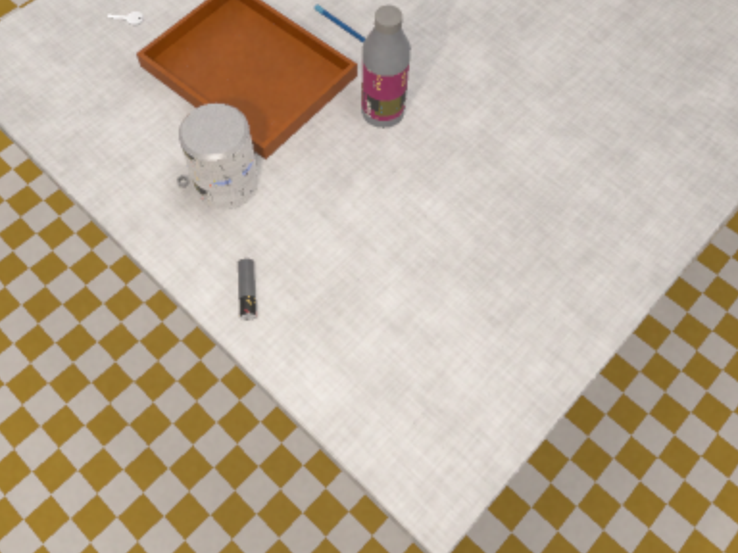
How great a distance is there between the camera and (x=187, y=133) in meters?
0.810

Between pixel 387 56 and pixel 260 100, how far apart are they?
7.85 inches

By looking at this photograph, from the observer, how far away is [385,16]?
811mm

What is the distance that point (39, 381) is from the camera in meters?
1.544

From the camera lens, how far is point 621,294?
2.831 feet

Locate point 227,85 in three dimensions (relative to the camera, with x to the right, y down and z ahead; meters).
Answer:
(-0.178, -0.241, 0.970)

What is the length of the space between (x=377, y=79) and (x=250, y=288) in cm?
27.3

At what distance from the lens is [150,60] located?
95.7 centimetres

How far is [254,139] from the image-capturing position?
0.910 meters

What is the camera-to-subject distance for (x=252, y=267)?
852 millimetres

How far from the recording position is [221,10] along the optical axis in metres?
1.023

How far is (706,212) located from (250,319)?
536 millimetres

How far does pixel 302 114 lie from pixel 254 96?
0.255 feet

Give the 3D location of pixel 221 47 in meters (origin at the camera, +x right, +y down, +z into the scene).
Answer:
(-0.192, -0.299, 0.996)
